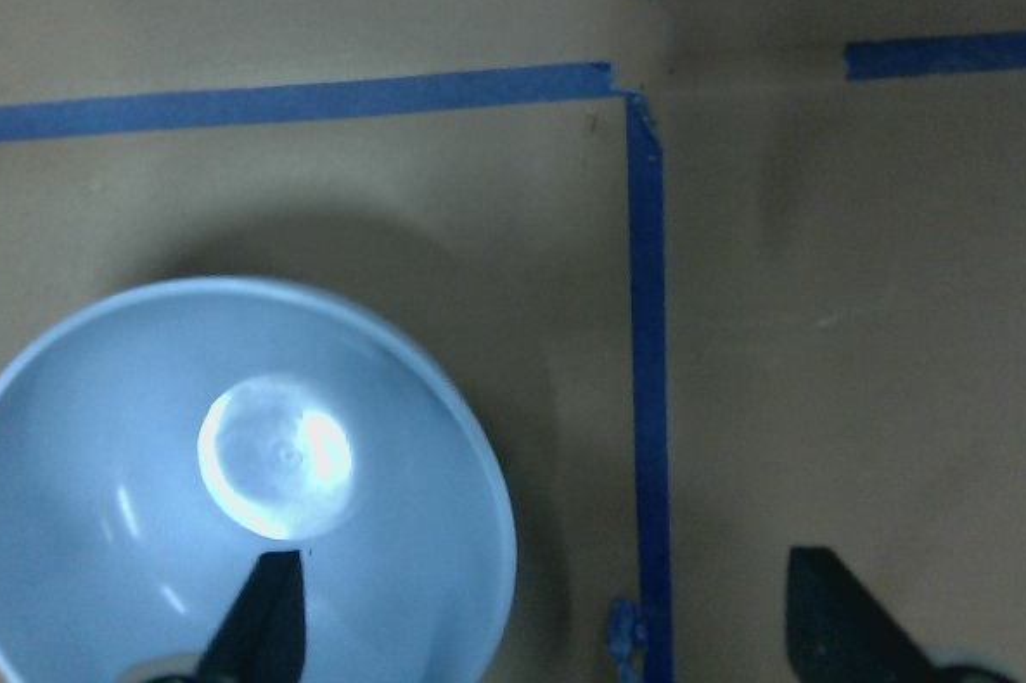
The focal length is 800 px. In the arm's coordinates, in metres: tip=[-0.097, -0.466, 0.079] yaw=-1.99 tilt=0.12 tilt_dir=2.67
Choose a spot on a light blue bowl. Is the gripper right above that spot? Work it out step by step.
Light blue bowl: pixel (115, 514)
Going straight down, the gripper lands at: (530, 402)
Offset right in the image ≈ -0.121 m
Offset up in the image ≈ -0.026 m
Image right, in the arm's axes = (cos(yaw), sin(yaw)) = (cos(-1.99), sin(-1.99)) = (-0.407, -0.913)
Image up, in the arm's axes = (-sin(yaw), cos(yaw)) = (0.913, -0.407)
Move = offset right × image right + offset up × image up = -0.121 × (-0.407, -0.913) + (-0.026) × (0.913, -0.407) = (0.026, 0.121) m
Target = tip + move = (-0.097, -0.466) + (0.026, 0.121) = (-0.071, -0.345) m
Distance to move = √(0.026² + 0.121²) = 0.124 m
Lined up (within 0.02 m)? 0.124 ≥ 0.02, so no
